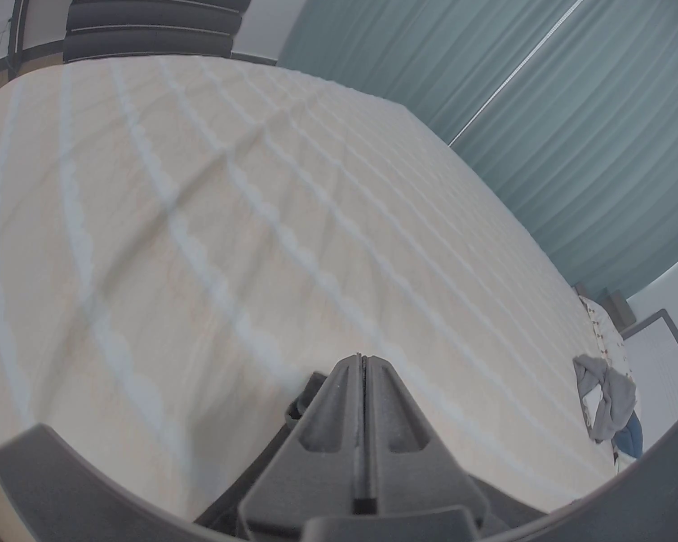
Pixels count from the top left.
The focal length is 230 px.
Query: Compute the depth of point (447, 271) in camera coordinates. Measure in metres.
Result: 0.313 metres
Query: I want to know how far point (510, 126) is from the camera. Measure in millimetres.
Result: 949 millimetres
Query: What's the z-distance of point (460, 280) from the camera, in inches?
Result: 12.6 inches
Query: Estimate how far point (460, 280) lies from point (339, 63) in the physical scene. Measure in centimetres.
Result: 183.6 centimetres
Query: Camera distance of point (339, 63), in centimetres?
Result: 130.8 centimetres
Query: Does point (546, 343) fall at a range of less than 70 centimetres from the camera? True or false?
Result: True
